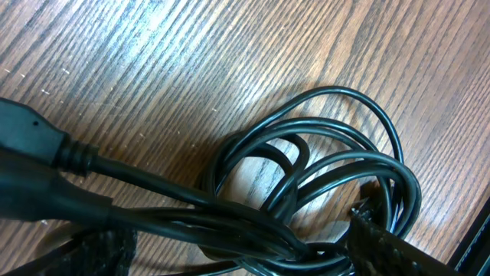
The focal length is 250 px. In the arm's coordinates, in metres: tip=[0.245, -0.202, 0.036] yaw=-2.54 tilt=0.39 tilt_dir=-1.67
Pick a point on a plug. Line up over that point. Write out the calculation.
Plug: at (31, 137)
Where the gripper would land: (243, 226)
Offset right in the picture ≈ -0.056 m
Offset up in the picture ≈ 0.038 m
Picture right, in the arm's axes = (cos(yaw), sin(yaw)) = (cos(-2.54), sin(-2.54)) = (-0.824, -0.566)
Picture up, in the arm's axes = (-sin(yaw), cos(yaw)) = (0.566, -0.824)
Move = offset right × picture right + offset up × picture up = -0.056 × (-0.824, -0.566) + 0.038 × (0.566, -0.824) = (0.068, 0.000) m
Goal = tip + move = (0.245, -0.202) + (0.068, 0.000) = (0.313, -0.202) m
Distance to move = √(0.068² + 0.000²) = 0.068 m
Lined up already (within 0.02 m)? 0.068 ≥ 0.02, so no
